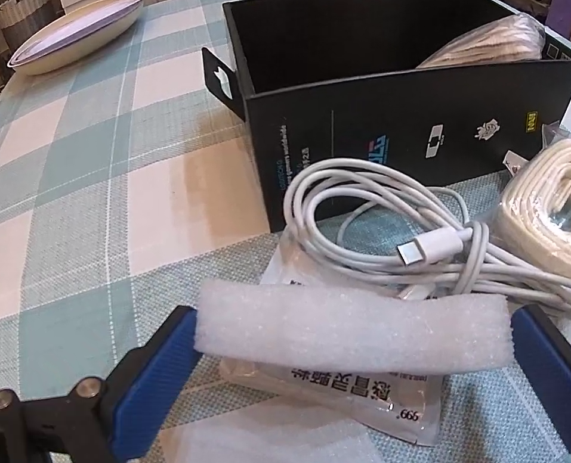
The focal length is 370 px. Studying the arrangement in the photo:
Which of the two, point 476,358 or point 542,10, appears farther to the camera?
point 542,10

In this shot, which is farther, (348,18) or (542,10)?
(542,10)

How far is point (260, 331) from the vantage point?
0.106 m

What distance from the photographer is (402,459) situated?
10.9 cm

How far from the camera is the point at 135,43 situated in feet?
1.152

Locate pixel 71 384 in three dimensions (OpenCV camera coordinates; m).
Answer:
(-0.101, 0.070, 0.136)

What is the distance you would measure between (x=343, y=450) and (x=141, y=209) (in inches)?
6.14

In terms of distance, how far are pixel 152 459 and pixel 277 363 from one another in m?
0.074

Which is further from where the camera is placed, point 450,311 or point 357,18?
point 357,18

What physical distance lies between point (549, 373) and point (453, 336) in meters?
0.032

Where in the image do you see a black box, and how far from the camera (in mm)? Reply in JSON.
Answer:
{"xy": [410, 116], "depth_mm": 139}

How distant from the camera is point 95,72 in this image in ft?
1.044

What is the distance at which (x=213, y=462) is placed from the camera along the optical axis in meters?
0.116

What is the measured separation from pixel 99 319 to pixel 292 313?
4.14 inches

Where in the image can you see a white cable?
(410,247)

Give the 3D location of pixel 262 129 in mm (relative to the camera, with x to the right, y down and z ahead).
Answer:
(-9, -37, 131)

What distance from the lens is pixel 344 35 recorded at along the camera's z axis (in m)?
0.218

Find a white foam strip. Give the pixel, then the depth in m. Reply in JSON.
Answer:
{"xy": [353, 331], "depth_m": 0.103}

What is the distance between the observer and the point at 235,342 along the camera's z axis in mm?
106

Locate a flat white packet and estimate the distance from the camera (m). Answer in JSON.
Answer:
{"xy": [362, 393], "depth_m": 0.119}

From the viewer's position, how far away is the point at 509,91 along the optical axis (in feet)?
0.452

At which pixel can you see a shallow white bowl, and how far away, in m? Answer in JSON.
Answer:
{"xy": [76, 36], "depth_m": 0.300}
